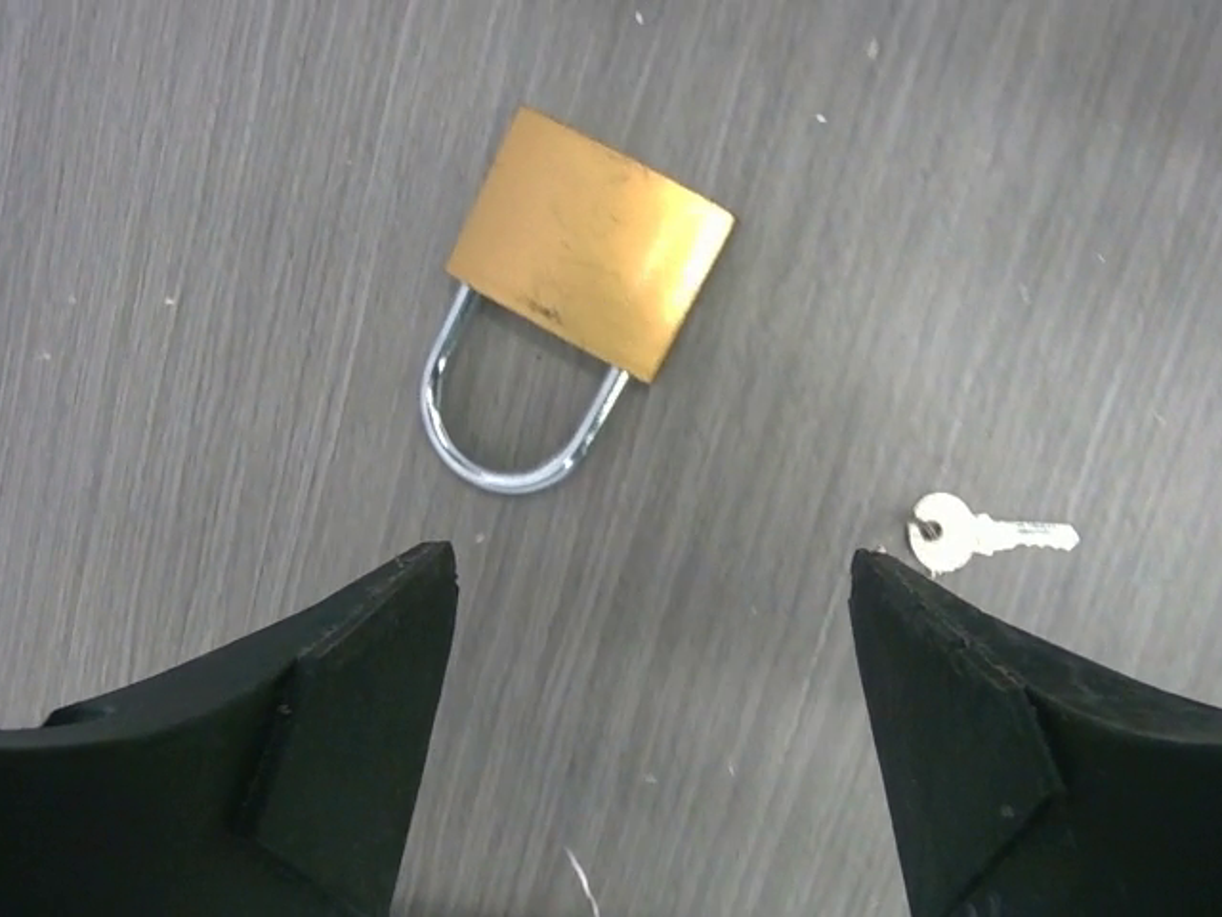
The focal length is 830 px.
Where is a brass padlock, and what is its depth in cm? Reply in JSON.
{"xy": [590, 239], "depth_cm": 21.8}
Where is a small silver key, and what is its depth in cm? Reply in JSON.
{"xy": [982, 533], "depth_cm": 22.5}
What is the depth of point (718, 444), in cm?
23.5
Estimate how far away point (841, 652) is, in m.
0.236
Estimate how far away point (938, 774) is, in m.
0.102
